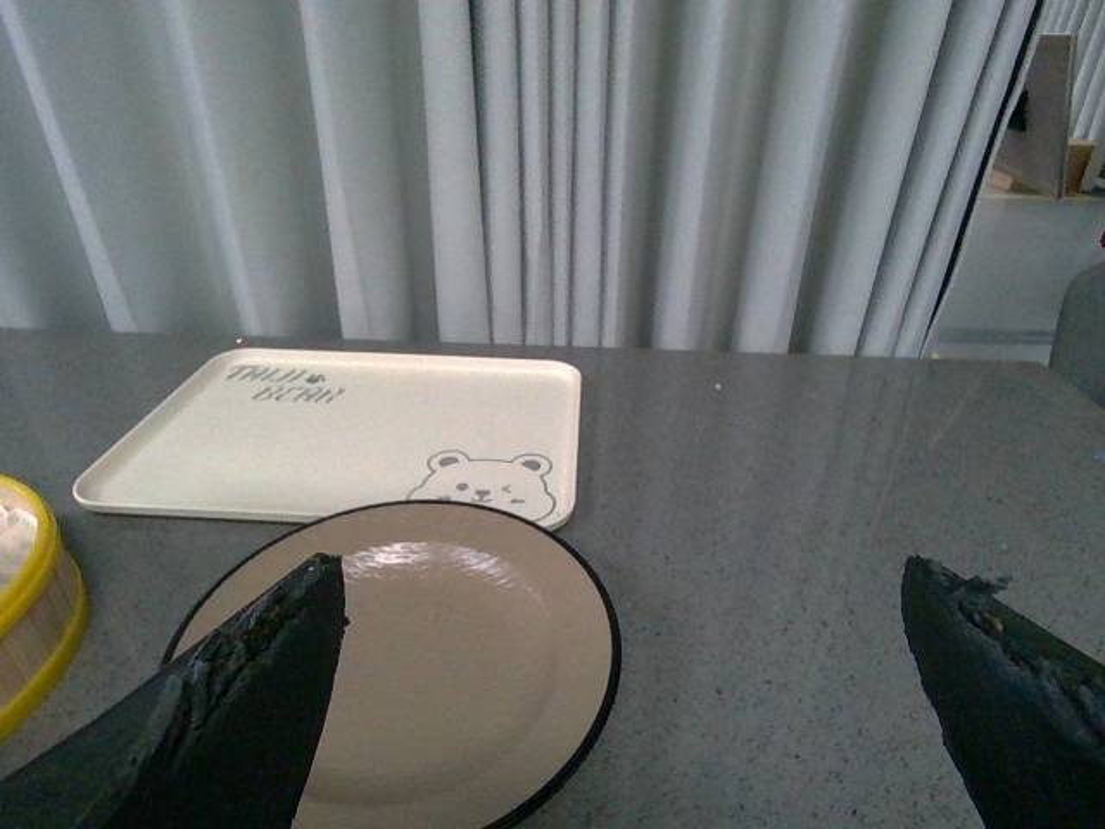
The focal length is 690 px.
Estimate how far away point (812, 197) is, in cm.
66.1
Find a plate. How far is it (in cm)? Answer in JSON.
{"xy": [480, 664], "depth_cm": 36.6}
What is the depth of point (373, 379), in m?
0.676
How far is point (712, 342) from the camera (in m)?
0.770
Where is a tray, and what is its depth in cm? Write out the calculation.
Pixel: (273, 432)
Opposite edges: (134, 429), (577, 447)
Span in the image = √((577 - 134)² + (447 - 429)²) = 443 px
True span ≈ 37.2 cm
Depth = focal length × true span / span in the image = 690 × 37.2 / 443 = 57.9 cm
